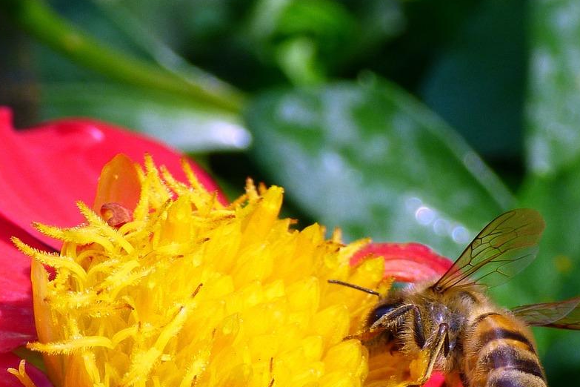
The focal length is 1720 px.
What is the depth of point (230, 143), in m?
0.135
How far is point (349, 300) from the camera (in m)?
0.097
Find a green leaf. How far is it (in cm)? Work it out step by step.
Location: (374, 164)
Edges: (247, 113), (497, 213)
Size in pixels = √((497 - 247)² + (213 - 113)²) = 269 px
True size ≈ 1.9 cm
Depth = focal length · true size / size in pixels = 1720 · 1.9 / 269 = 12.1 cm
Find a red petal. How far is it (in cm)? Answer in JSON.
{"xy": [28, 155], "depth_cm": 10.3}
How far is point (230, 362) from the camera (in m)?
0.090
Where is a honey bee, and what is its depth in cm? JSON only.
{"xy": [484, 339], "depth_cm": 9.7}
